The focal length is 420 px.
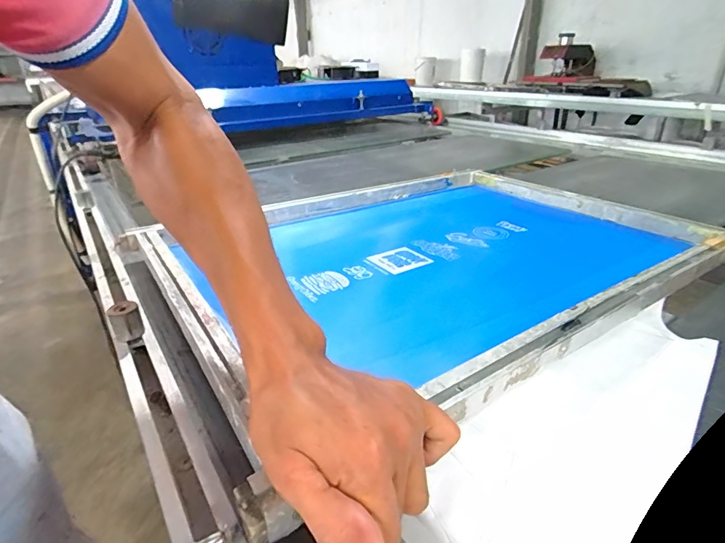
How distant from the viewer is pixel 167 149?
0.31 metres

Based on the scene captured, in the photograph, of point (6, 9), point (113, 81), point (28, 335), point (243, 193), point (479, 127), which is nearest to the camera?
point (6, 9)

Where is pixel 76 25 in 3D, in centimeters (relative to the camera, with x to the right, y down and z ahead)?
(-15.8, -13.6, 23.0)

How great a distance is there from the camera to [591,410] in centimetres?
34.4

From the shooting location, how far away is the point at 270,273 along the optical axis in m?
0.29

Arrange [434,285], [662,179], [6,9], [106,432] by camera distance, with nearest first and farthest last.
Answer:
[6,9] < [434,285] < [662,179] < [106,432]

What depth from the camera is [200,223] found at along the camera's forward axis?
0.30m

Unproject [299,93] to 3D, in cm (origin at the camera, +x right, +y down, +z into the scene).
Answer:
(-20.9, -59.3, 138.5)

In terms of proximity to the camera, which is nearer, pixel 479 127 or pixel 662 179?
pixel 662 179

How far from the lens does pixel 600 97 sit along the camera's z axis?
1989 mm

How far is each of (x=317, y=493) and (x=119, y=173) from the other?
1.05 meters

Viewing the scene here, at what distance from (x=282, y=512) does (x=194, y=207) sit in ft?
0.67

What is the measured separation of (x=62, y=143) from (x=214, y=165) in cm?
131.3

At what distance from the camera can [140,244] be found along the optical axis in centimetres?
55.8

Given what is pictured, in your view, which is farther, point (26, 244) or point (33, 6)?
point (26, 244)

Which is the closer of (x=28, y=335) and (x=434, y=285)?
(x=434, y=285)

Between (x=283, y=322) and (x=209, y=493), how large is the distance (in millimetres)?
105

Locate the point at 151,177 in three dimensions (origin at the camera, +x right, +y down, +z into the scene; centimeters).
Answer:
(-16.1, -7.2, 32.1)

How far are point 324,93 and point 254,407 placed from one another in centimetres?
137.3

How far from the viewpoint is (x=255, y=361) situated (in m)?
0.25

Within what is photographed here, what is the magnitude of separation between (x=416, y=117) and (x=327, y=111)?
0.42 m

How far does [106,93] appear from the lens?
0.901 ft

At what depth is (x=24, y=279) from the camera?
197.5 cm
